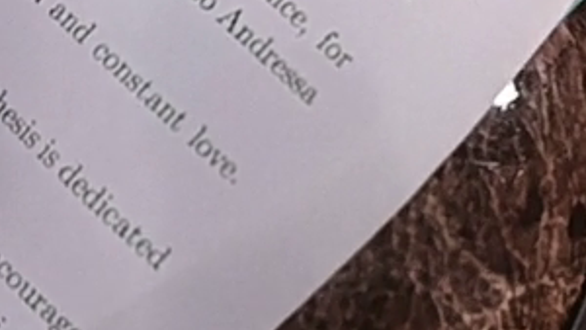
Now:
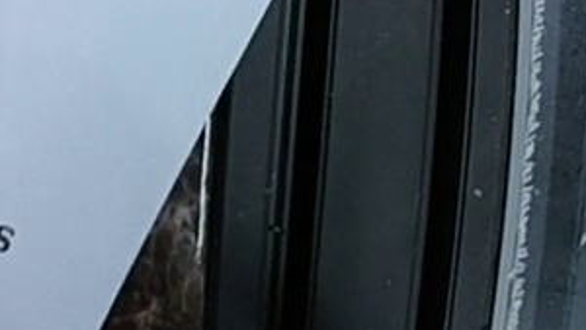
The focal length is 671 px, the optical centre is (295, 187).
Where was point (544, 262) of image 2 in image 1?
out of view
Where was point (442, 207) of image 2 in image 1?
out of view
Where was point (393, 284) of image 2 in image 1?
out of view
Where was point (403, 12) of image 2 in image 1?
out of view
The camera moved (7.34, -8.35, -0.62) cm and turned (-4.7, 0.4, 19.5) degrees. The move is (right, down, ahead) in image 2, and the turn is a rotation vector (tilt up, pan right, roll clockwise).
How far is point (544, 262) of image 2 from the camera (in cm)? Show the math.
In image 1: out of view, so can't triangulate
Depth: about 13.4 cm
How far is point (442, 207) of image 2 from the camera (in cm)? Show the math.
In image 1: out of view, so can't triangulate
Depth: about 12.9 cm
